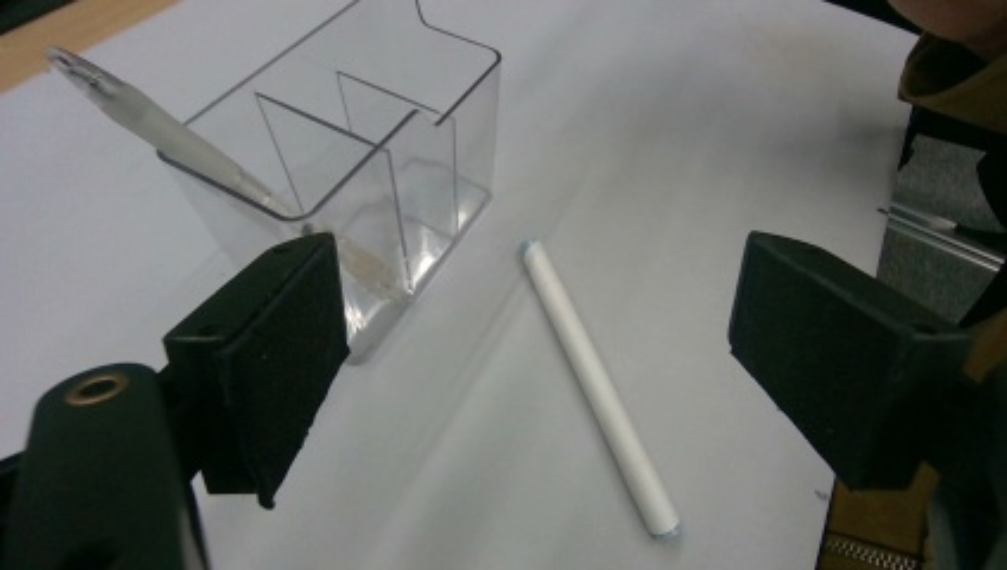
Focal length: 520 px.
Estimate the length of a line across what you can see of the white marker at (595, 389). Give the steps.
Physical size ≈ 14.4 cm
Edges: (524, 245), (668, 534)
Size in the image = √((668 - 524)² + (534 - 245)²) = 323 px
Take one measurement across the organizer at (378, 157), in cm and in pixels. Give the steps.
Physical size ≈ 11.7 cm
Edges: (260, 69), (461, 235)
Size in the image = √((461 - 260)² + (235 - 69)²) = 261 px
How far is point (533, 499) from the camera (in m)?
0.21
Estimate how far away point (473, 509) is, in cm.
20.4
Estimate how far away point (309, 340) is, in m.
0.09
